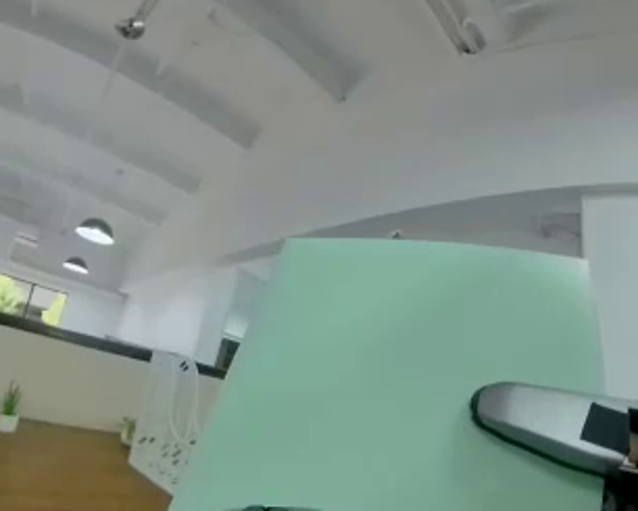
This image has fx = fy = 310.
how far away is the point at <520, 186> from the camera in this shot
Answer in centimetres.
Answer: 155.4 cm
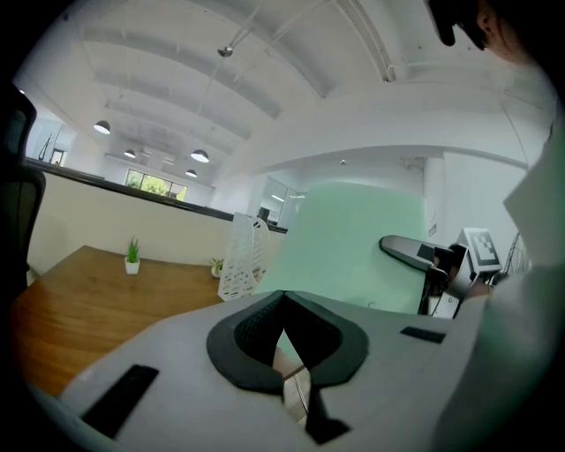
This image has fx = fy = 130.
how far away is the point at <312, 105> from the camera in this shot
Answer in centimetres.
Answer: 200.0 cm
